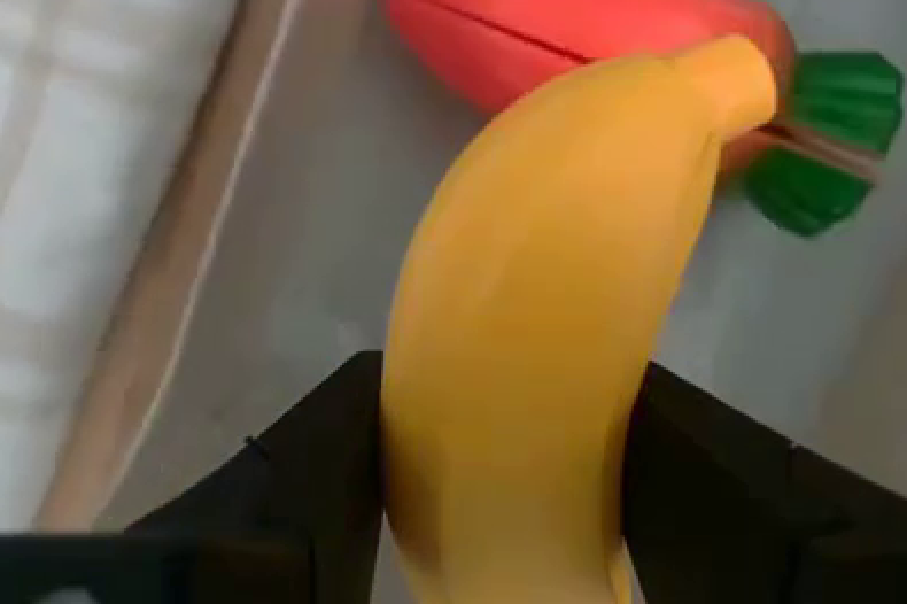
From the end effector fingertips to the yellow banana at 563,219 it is 0.043 m.
